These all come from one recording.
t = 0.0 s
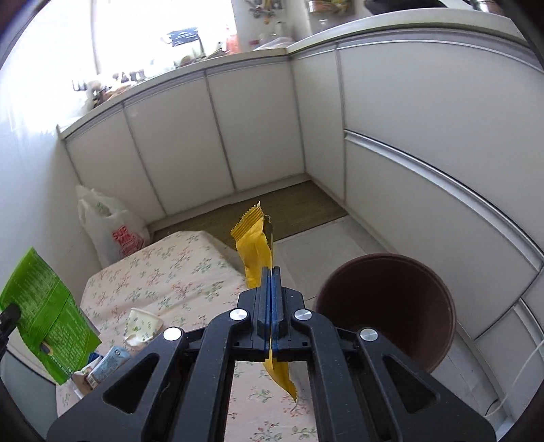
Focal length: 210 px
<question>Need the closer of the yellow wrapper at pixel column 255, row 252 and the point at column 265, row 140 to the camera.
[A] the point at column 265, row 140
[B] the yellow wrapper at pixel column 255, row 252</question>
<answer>[B] the yellow wrapper at pixel column 255, row 252</answer>
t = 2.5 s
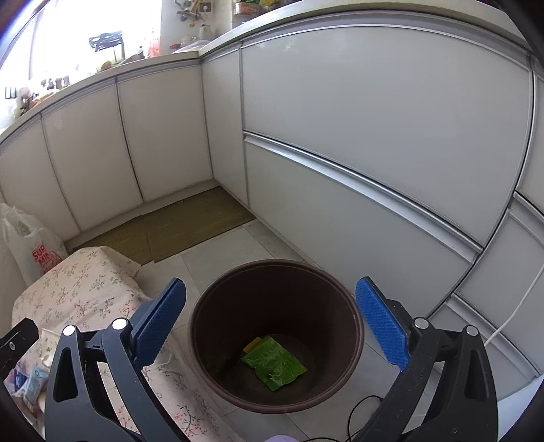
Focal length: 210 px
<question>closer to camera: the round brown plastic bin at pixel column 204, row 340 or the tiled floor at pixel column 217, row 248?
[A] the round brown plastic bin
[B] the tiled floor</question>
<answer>[A] the round brown plastic bin</answer>
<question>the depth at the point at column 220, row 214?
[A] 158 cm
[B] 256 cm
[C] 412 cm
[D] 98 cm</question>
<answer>[D] 98 cm</answer>
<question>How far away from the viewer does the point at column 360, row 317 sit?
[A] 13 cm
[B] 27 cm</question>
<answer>[B] 27 cm</answer>
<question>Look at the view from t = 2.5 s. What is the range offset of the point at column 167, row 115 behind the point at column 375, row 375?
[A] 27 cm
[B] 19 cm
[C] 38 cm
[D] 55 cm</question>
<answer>[C] 38 cm</answer>
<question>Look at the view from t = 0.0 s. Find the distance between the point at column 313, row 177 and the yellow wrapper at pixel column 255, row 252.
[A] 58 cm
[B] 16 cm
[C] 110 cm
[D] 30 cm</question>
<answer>[C] 110 cm</answer>
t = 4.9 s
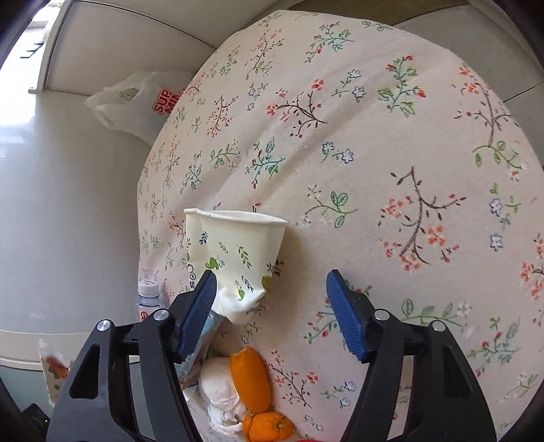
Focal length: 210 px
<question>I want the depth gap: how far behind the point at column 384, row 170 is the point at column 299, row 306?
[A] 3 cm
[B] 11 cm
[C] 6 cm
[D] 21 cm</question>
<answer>[A] 3 cm</answer>
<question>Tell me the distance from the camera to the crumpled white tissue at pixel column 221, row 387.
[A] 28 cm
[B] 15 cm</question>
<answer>[B] 15 cm</answer>
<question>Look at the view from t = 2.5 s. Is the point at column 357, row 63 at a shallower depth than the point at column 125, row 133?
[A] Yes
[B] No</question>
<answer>[A] Yes</answer>
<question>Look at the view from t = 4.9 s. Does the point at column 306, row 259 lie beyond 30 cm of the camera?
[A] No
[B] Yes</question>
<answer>[A] No</answer>
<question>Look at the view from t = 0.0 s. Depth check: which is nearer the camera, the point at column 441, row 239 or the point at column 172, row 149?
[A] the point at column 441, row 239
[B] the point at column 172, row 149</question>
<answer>[A] the point at column 441, row 239</answer>
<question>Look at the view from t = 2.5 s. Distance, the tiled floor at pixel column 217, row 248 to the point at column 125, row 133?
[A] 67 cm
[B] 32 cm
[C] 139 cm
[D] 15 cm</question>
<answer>[A] 67 cm</answer>
